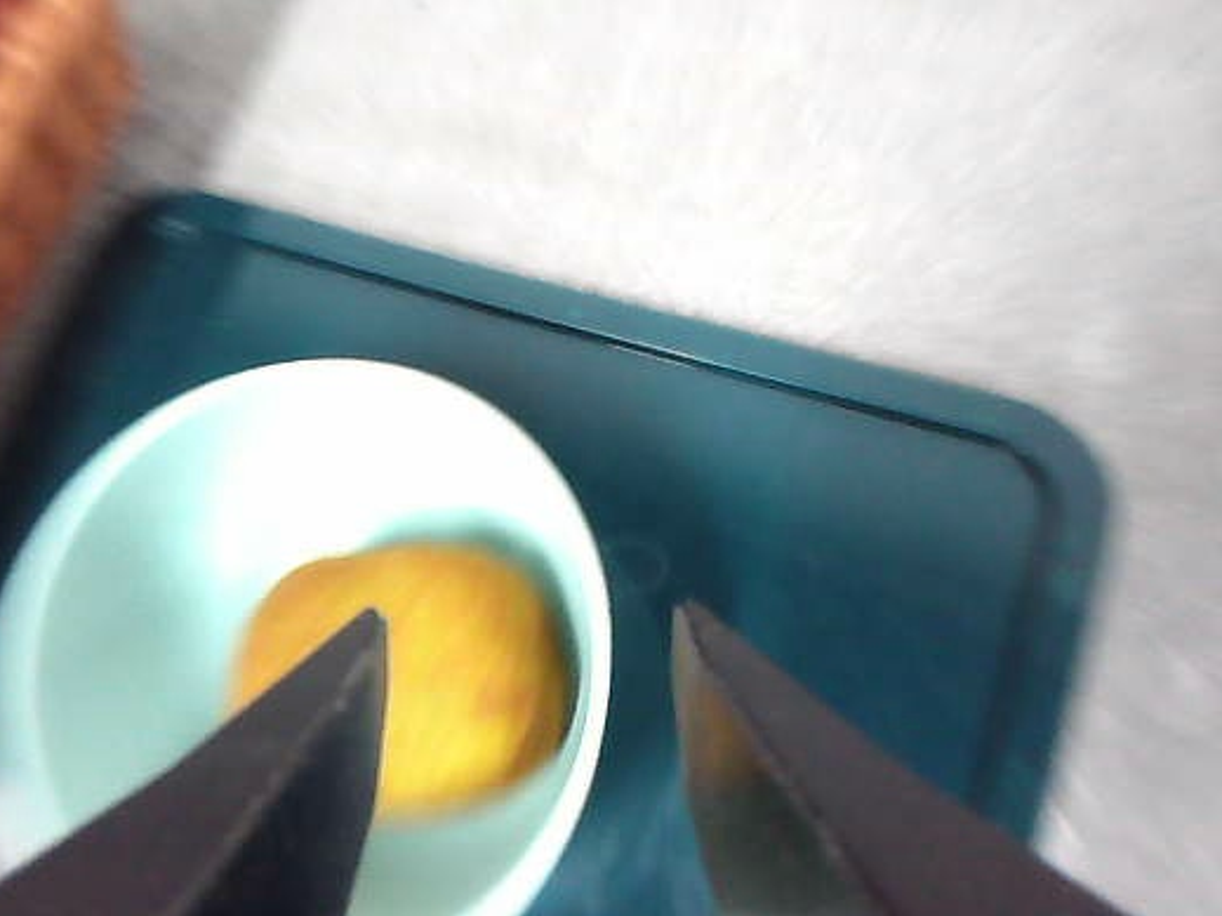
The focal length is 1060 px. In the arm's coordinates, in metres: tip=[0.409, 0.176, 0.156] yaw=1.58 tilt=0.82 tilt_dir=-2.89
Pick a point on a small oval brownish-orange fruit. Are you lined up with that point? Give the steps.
Small oval brownish-orange fruit: pixel (422, 679)
Spot straight below the gripper: (664, 748)
Error right in the picture ≈ -0.040 m
Error up in the picture ≈ 0.009 m
Picture right, in the arm's axes = (cos(yaw), sin(yaw)) = (cos(1.58), sin(1.58)) = (-0.009, 1.000)
Picture up, in the arm's axes = (-sin(yaw), cos(yaw)) = (-1.000, -0.009)
Move = error right * picture right + error up * picture up = -0.040 * (-0.009, 1.000) + 0.009 * (-1.000, -0.009) = (-0.009, -0.040) m
Goal = tip + move = (0.409, 0.176) + (-0.009, -0.040) = (0.400, 0.136) m
Length of the move = sqrt((-0.009)^2 + (-0.040)^2) = 0.041 m
Lined up (within 0.02 m)? 0.041 >= 0.02, so no
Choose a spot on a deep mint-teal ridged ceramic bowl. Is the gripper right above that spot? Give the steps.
Deep mint-teal ridged ceramic bowl: pixel (142, 627)
Spot straight below the gripper: (664, 748)
Error right in the picture ≈ -0.108 m
Error up in the picture ≈ 0.024 m
Picture right, in the arm's axes = (cos(yaw), sin(yaw)) = (cos(1.58), sin(1.58)) = (-0.009, 1.000)
Picture up, in the arm's axes = (-sin(yaw), cos(yaw)) = (-1.000, -0.009)
Move = error right * picture right + error up * picture up = -0.108 * (-0.009, 1.000) + 0.024 * (-1.000, -0.009) = (-0.023, -0.108) m
Goal = tip + move = (0.409, 0.176) + (-0.023, -0.108) = (0.386, 0.068) m
Length of the move = sqrt((-0.023)^2 + (-0.108)^2) = 0.110 m
Lined up (within 0.02 m)? 0.110 >= 0.02, so no
